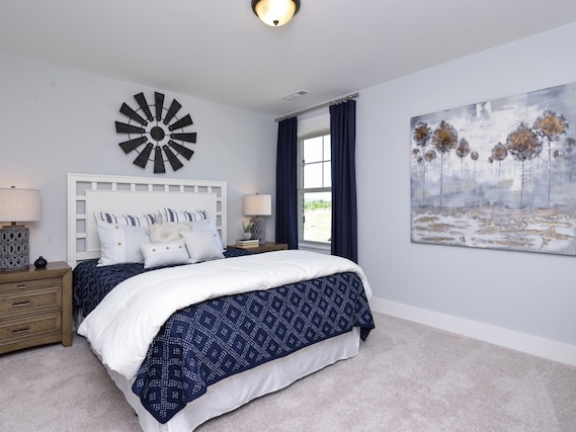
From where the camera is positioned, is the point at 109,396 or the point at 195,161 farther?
the point at 195,161

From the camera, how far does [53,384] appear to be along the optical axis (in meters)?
2.16

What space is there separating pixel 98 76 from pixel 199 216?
68.1 inches

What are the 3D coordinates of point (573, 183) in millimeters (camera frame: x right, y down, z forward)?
(2093, -238, 2490)

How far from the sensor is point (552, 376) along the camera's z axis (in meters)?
2.31

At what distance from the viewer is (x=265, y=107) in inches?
178

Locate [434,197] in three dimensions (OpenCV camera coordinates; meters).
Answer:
(1.42, -0.18, 3.26)

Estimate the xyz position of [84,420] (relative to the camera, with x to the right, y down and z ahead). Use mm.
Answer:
(-1097, 1102, 1794)

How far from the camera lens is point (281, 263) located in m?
2.40

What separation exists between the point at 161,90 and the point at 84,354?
9.12 feet

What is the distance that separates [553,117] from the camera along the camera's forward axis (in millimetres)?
2567

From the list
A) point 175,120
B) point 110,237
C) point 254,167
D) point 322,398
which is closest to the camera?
point 322,398

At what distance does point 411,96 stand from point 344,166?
1.00 m

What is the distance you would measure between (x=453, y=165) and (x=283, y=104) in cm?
224

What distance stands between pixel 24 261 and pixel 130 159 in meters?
1.38

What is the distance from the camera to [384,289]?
373 cm

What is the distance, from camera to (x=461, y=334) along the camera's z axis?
10.1ft

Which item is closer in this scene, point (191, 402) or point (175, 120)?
point (191, 402)

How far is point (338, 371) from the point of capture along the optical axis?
93.2 inches

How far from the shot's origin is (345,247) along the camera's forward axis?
393cm

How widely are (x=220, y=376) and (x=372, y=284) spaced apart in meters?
2.49

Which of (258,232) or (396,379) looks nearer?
(396,379)

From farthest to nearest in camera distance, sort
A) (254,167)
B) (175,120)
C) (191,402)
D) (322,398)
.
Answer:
1. (254,167)
2. (175,120)
3. (322,398)
4. (191,402)
